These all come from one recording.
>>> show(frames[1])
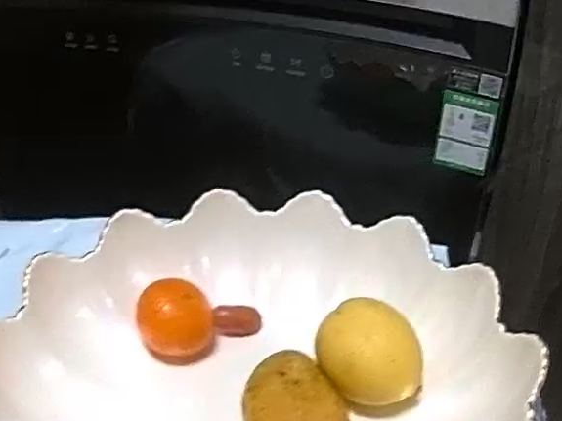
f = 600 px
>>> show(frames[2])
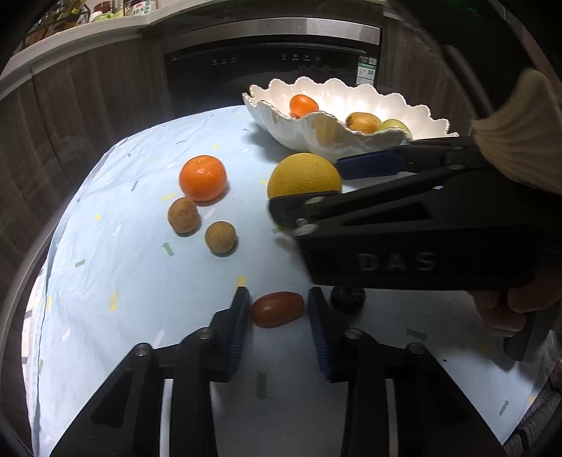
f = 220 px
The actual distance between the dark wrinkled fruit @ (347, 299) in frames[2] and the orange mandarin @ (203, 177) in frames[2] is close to 5.7 inches.
